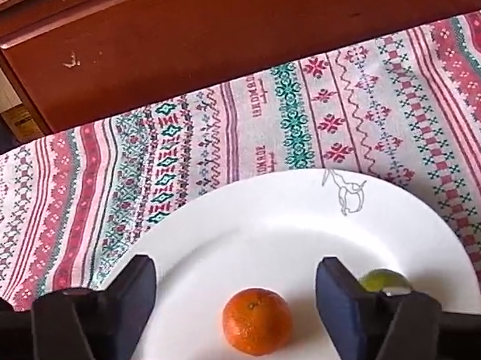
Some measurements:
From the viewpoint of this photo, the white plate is 28.8 cm away.
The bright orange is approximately 3.3 cm in width.
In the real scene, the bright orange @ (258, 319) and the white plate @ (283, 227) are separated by 7.5 cm, point to point.
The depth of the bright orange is 22.2 cm.
